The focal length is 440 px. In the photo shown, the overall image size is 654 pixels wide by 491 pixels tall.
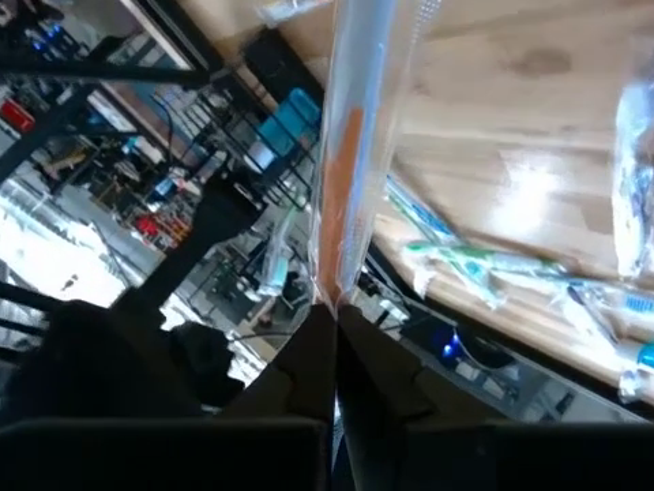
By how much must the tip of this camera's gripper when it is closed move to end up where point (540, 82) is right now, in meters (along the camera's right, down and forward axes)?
(0.118, -0.113, 0.149)

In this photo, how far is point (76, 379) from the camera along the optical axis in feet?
0.443

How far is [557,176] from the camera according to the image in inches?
12.42

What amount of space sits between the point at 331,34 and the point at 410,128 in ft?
0.339

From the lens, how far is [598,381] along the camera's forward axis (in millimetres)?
570

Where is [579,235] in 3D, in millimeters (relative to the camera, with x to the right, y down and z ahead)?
(196, -8, 353)

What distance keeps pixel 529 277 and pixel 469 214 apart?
0.087 metres

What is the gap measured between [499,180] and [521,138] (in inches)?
2.51

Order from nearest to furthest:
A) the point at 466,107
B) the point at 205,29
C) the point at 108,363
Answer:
the point at 108,363 → the point at 466,107 → the point at 205,29

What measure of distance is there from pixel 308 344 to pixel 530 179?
1.013 ft

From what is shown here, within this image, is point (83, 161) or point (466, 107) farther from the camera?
point (83, 161)

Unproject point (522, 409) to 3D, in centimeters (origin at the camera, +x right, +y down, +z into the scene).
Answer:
(144.2, 121.6, 332.0)

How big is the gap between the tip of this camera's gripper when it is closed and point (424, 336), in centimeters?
362.0

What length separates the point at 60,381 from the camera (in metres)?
0.135

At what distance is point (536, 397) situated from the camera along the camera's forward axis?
3351mm

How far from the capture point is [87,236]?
3303mm

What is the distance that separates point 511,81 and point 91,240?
362.3cm

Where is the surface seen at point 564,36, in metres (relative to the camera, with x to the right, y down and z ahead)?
(0.118, -0.104, 0.226)

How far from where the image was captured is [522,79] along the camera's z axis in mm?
266

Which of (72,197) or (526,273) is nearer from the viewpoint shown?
(526,273)

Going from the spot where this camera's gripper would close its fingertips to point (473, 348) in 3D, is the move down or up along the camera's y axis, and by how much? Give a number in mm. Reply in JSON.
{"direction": "down", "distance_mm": 146}

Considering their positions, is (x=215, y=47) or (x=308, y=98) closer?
(x=308, y=98)

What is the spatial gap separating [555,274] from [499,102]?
19.9cm

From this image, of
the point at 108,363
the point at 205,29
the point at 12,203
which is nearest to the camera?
the point at 108,363

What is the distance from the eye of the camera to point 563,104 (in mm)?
261

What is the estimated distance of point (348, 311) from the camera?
0.098 metres

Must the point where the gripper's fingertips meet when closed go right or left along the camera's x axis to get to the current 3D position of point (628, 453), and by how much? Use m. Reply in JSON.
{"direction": "right", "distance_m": 0.020}
